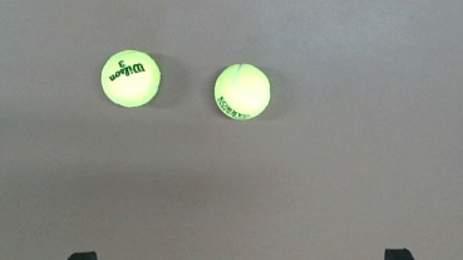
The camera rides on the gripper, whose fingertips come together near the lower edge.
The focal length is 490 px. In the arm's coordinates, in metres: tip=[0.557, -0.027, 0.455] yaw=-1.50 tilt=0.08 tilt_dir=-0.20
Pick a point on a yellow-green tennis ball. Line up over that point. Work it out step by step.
Yellow-green tennis ball: at (241, 86)
Where the gripper would land: (254, 118)
Offset right in the picture ≈ -0.014 m
Offset up in the picture ≈ 0.040 m
Picture right, in the arm's axes = (cos(yaw), sin(yaw)) = (cos(-1.50), sin(-1.50)) = (0.071, -0.997)
Picture up, in the arm's axes = (-sin(yaw), cos(yaw)) = (0.997, 0.071)
Move = offset right × picture right + offset up × picture up = -0.014 × (0.071, -0.997) + 0.040 × (0.997, 0.071) = (0.039, 0.017) m
New position = tip + move = (0.557, -0.027) + (0.039, 0.017) = (0.596, -0.010) m
Distance to move = √(0.039² + 0.017²) = 0.043 m
Already lined up (within 0.02 m)? 0.043 ≥ 0.02, so no
